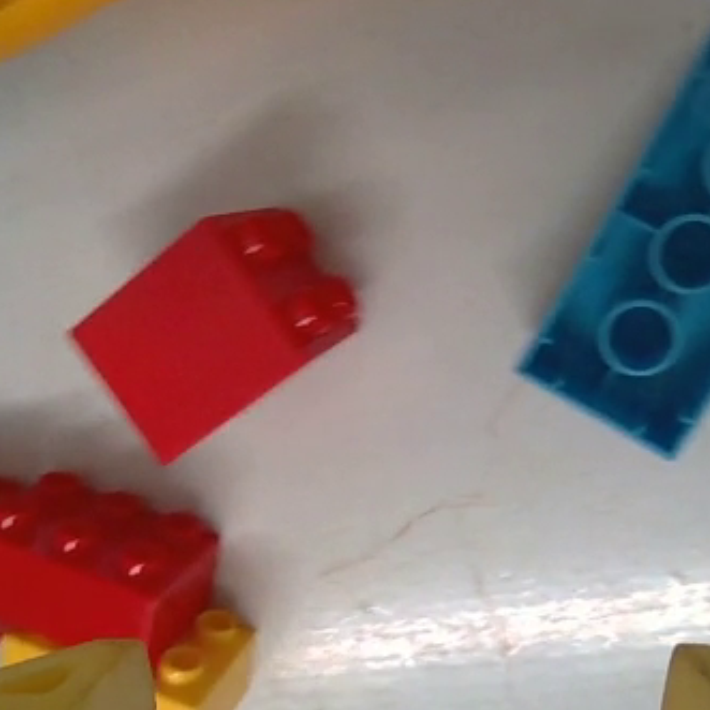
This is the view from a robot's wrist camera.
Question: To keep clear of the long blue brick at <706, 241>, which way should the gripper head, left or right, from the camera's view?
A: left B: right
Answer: A

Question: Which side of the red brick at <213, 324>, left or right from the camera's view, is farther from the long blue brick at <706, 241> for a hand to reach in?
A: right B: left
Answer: B

